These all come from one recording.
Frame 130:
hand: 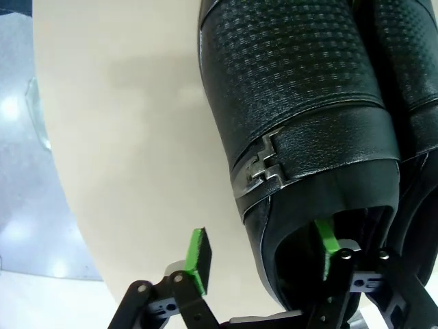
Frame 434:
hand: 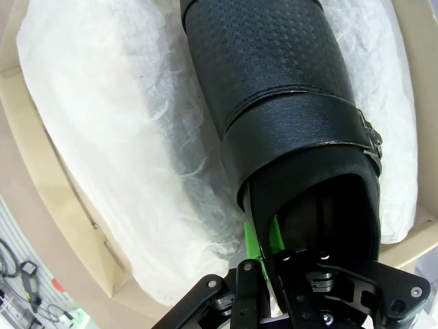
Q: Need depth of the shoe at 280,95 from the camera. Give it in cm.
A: It's 9.5cm away.
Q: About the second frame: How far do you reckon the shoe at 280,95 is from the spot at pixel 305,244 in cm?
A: Somewhere around 8.1cm.
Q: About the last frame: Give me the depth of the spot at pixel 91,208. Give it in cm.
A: Looks like 28.8cm.
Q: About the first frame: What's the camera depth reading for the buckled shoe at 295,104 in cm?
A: Close to 9.2cm.
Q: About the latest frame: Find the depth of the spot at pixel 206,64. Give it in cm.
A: The spot at pixel 206,64 sits about 11.0cm away.
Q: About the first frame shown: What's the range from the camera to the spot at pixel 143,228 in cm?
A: It's about 19.3cm away.
